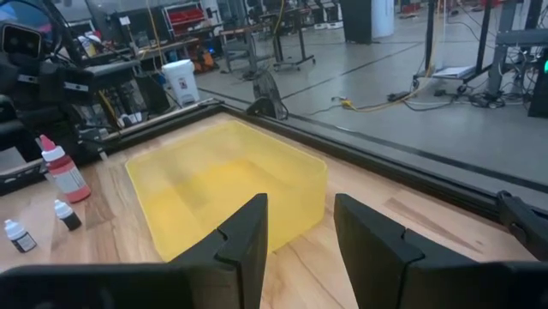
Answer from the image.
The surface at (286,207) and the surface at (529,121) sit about eight feet from each other.
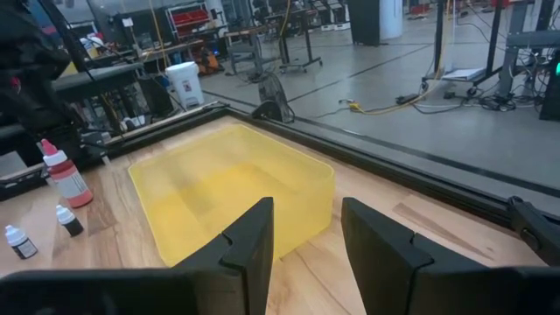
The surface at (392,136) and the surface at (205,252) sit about eight feet from each other.
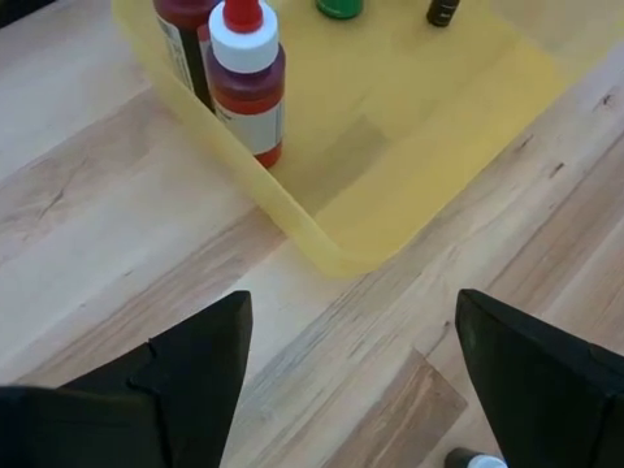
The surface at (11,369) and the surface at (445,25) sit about one foot from each other.
